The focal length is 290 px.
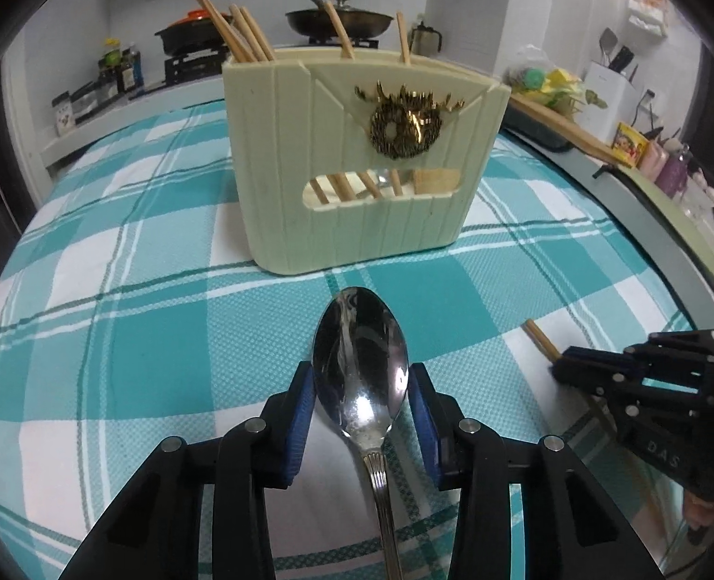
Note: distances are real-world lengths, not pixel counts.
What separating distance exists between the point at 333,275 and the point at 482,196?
18.9 cm

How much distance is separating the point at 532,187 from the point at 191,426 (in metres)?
0.409

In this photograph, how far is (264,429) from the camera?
0.240 ft

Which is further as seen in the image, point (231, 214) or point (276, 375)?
point (231, 214)

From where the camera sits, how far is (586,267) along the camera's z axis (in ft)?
0.715

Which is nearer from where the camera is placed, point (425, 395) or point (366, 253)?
point (425, 395)

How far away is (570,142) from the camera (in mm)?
323

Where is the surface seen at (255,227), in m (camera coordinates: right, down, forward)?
(-0.057, -0.035, 0.152)

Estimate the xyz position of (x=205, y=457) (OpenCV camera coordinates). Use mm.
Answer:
(-44, 48, 65)

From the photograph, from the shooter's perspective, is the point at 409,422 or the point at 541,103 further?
the point at 541,103

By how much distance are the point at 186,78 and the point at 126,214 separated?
0.557 m

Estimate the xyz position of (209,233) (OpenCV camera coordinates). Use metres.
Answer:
(-0.111, -0.043, 0.197)

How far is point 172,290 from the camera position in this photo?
0.161m

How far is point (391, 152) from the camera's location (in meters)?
0.129

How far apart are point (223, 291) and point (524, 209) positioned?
29.2cm

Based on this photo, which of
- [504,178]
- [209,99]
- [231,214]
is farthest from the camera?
[209,99]

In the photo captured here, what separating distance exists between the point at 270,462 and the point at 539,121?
572 millimetres

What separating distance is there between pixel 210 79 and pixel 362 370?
25.60 inches

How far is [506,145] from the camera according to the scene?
411 millimetres

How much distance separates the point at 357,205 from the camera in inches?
5.94

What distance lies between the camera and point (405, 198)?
157mm

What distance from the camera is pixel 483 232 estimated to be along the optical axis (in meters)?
0.226

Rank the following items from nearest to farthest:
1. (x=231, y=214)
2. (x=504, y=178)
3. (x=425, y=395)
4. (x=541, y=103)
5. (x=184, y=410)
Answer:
(x=425, y=395)
(x=184, y=410)
(x=231, y=214)
(x=504, y=178)
(x=541, y=103)
